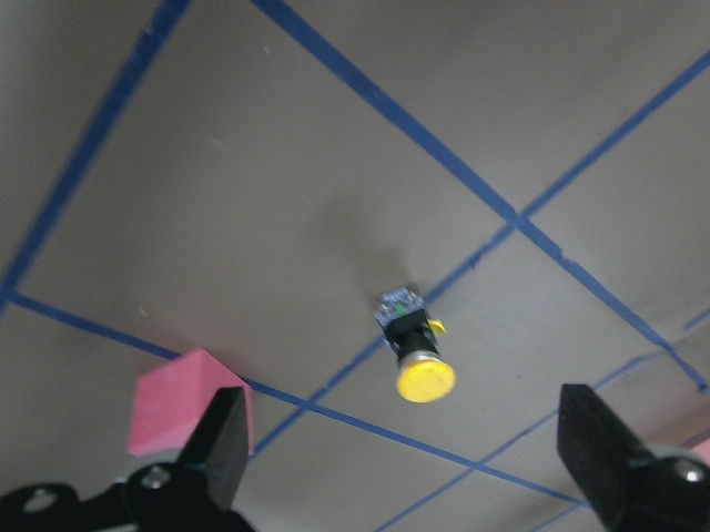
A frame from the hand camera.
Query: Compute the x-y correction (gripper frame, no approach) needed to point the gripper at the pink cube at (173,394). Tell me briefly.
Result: You'd move 150 millimetres to the left and 94 millimetres down.
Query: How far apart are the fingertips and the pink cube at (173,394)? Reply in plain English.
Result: Straight-line range from the fingertips to the pink cube at (173,394): 257 millimetres.
